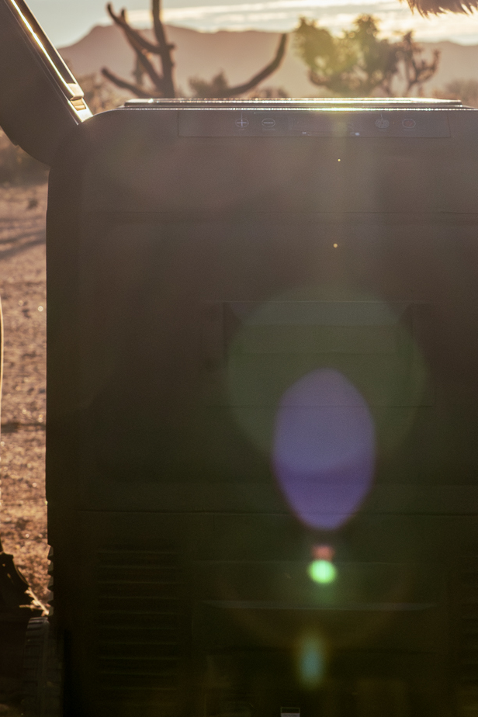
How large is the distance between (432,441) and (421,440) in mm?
14

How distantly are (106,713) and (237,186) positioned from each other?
0.74 meters

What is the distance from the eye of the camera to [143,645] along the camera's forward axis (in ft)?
5.17

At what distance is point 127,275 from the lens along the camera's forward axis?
4.92ft

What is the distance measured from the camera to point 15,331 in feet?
20.2

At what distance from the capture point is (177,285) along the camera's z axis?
1.49m

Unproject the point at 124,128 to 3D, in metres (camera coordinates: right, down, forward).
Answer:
(-0.15, -0.30, 1.48)

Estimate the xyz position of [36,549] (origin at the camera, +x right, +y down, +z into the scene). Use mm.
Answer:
(-482, 452, 2845)

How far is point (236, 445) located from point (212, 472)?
1.9 inches

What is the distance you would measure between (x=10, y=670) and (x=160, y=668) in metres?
0.59

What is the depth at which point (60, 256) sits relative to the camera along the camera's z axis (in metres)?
1.50

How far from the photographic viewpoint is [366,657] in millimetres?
1541

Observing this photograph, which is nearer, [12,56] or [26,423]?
[12,56]

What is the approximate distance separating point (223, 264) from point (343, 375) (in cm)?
21

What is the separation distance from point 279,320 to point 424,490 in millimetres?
292

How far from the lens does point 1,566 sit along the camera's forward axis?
218 cm

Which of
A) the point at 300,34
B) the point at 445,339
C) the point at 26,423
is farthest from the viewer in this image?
the point at 300,34

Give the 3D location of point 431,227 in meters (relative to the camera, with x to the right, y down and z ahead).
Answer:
(0.25, -0.17, 1.46)

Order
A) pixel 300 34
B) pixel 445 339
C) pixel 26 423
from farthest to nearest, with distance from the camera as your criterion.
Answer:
pixel 300 34 → pixel 26 423 → pixel 445 339

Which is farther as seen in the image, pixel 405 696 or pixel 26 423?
pixel 26 423

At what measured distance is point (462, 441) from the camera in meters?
1.49

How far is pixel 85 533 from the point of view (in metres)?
1.55

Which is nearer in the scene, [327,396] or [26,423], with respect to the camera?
[327,396]
